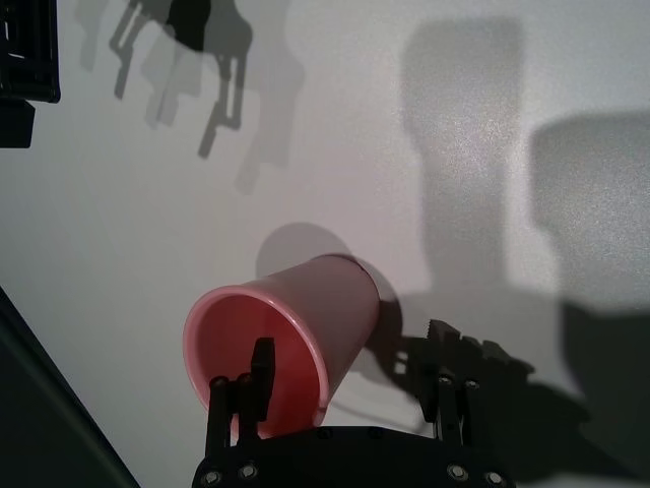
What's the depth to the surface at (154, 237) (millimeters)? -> 285 mm
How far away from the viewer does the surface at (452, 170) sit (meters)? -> 0.184 m
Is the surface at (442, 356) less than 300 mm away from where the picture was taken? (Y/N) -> Y
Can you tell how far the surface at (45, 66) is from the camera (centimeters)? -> 13.6 cm
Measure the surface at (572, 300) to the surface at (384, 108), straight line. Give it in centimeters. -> 12.2 cm
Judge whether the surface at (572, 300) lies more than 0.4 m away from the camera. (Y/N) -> N
